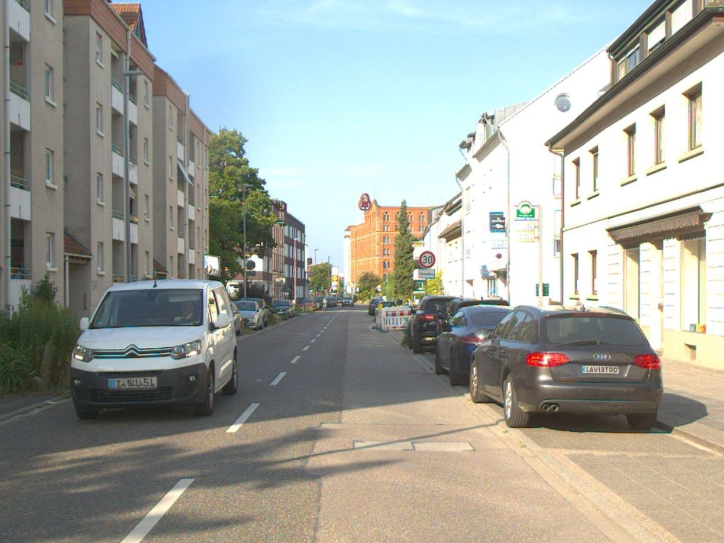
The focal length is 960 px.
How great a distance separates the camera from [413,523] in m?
6.54

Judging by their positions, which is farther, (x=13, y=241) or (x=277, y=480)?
(x=13, y=241)

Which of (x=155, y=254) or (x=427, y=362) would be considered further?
(x=155, y=254)

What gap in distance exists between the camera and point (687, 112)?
22497mm

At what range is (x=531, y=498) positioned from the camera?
7350 mm

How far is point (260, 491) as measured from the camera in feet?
24.8

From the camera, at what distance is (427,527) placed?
6285 mm

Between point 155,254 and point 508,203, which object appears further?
point 155,254

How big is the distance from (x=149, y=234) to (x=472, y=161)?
2023 cm

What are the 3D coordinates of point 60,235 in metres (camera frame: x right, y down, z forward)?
(-10.81, -1.22, 34.29)

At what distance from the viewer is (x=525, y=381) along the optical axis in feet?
36.0

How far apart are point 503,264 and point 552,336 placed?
36.7 metres

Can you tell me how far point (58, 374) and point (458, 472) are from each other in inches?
397

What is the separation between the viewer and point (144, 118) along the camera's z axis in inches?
1930

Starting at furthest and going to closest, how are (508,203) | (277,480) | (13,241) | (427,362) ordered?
(508,203) > (13,241) > (427,362) > (277,480)

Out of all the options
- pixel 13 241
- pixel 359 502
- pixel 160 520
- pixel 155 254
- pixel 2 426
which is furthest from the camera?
pixel 155 254

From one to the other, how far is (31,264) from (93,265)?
291 inches

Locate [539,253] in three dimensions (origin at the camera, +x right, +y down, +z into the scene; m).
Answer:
(7.21, -0.70, 38.75)

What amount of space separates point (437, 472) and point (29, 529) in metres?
3.56

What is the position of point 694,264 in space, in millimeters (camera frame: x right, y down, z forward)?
(7978, -153, 22909)

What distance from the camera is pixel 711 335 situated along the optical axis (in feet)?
67.5

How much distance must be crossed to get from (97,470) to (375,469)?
8.26 feet

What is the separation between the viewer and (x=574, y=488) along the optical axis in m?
7.90
